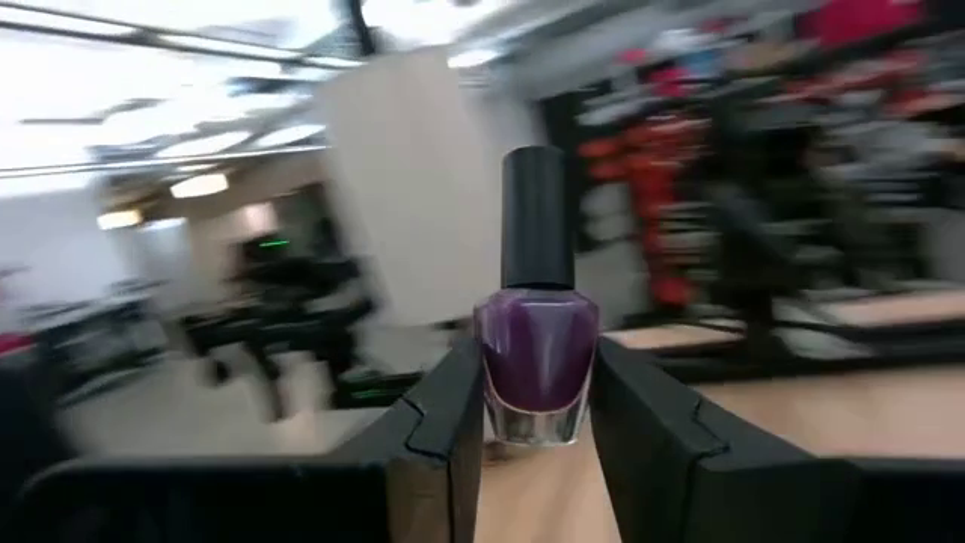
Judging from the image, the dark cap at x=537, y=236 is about 2.9 cm long.
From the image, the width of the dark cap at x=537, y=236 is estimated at 1.3 cm.
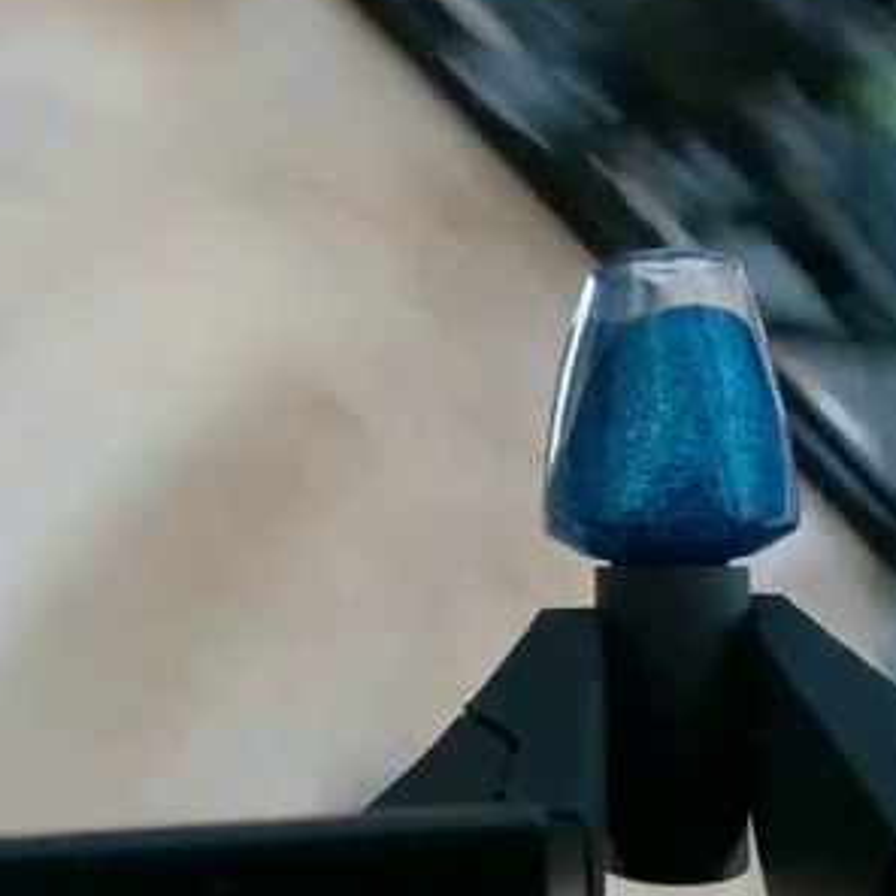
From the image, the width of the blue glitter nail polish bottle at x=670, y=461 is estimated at 2.3 cm.
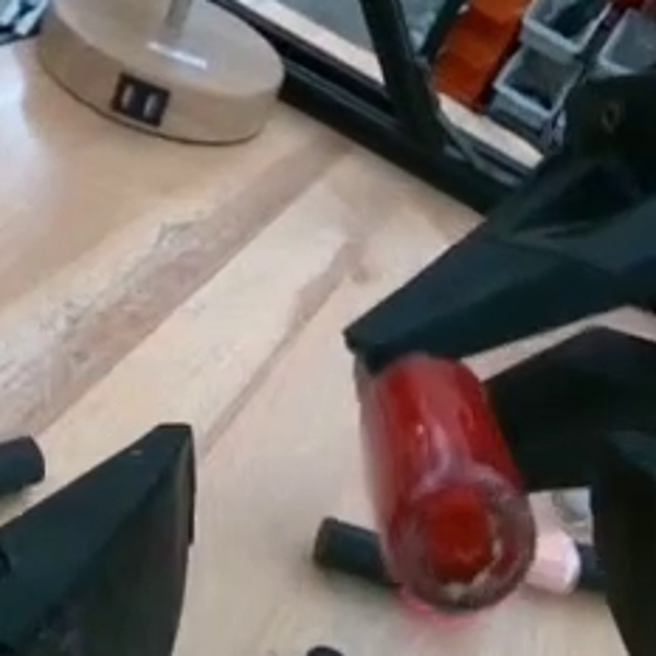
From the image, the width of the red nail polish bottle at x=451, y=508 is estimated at 1.7 cm.
